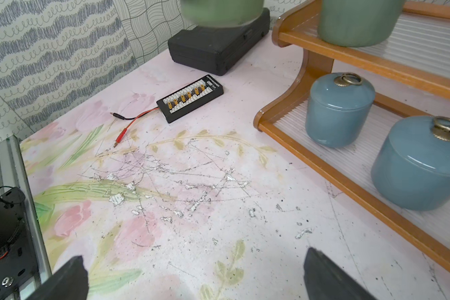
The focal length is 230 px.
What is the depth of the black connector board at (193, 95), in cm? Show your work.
Physical span ~ 13.9 cm
Opposite edges: (162, 112), (218, 82)
Span in the image = sqrt((218 - 162)**2 + (112 - 82)**2) = 64 px
Depth = focal length * physical span / span in the image = 230 * 13.9 / 64 = 50.0 cm
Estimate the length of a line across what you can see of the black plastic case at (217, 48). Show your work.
Physical span ~ 24.9 cm
Opposite edges: (173, 60), (263, 36)
Span in the image = sqrt((263 - 173)**2 + (60 - 36)**2) = 93 px
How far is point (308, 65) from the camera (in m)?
0.384
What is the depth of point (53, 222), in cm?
38.9
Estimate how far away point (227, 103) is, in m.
0.488
